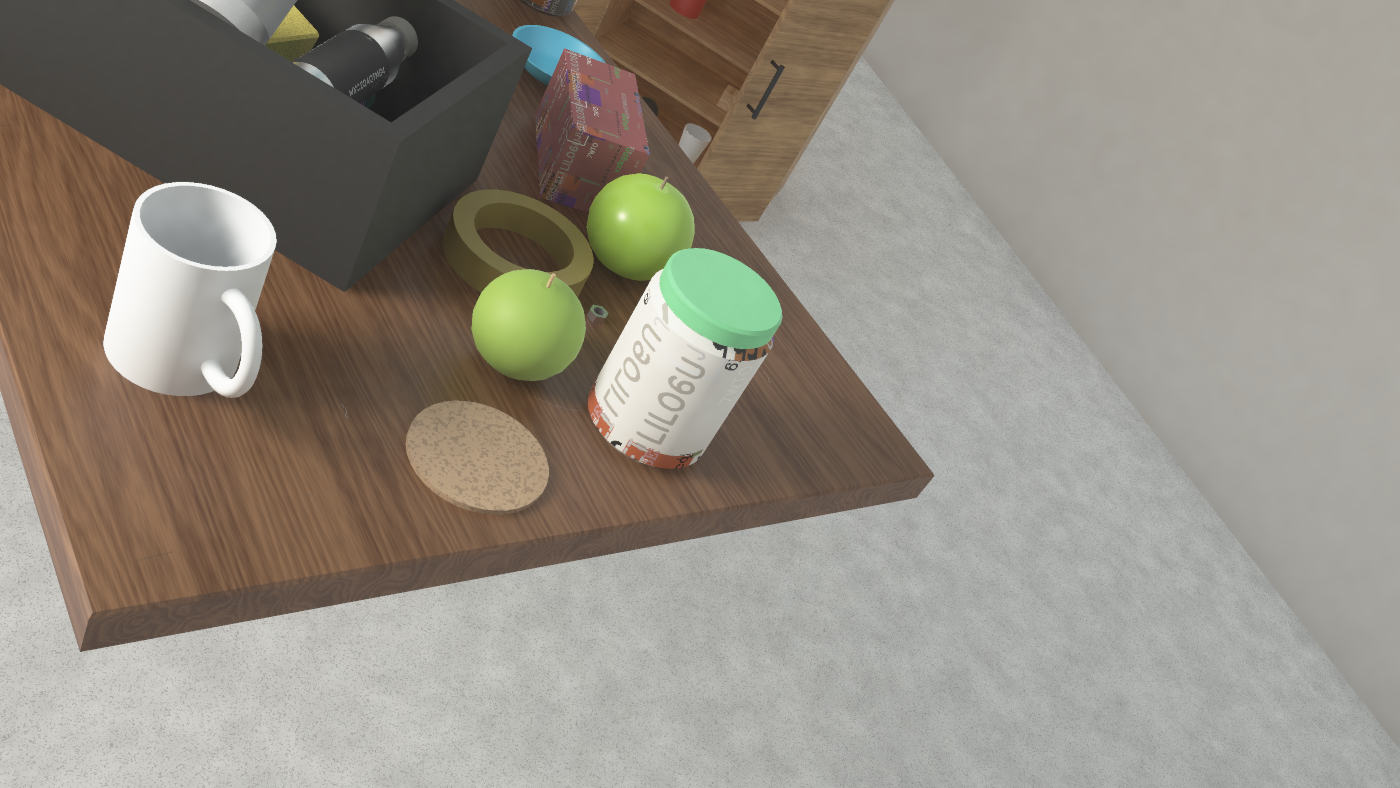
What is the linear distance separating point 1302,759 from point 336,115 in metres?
2.309

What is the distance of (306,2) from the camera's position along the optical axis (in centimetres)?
93.8

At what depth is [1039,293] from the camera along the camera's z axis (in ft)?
11.150

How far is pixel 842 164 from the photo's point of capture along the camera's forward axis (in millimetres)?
3426

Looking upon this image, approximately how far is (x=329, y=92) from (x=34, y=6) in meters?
0.197

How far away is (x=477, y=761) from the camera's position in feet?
5.316

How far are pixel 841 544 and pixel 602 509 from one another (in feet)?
4.986

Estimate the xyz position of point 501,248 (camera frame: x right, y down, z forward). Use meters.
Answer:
(-0.146, -0.107, 0.938)

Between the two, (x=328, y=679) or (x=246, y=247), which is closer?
(x=246, y=247)

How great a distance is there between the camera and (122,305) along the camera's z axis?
0.673m

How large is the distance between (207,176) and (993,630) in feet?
5.847

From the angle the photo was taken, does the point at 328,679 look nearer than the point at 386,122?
No

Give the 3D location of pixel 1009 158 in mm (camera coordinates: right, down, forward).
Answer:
(860, -654, 3551)

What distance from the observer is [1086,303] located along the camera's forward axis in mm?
3305

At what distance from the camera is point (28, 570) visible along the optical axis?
1533 millimetres

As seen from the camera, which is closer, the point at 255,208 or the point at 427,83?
the point at 255,208

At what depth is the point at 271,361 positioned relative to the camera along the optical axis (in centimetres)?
75.2
